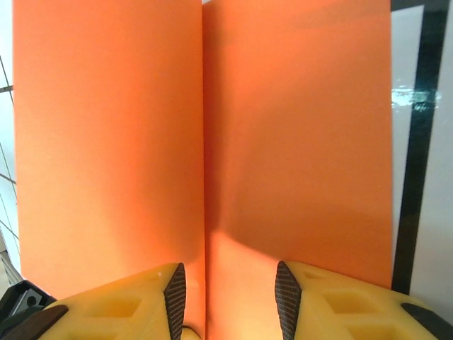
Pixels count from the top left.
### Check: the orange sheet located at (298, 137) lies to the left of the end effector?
No.

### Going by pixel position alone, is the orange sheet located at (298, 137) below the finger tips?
No.

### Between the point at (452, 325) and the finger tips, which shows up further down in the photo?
The point at (452, 325).

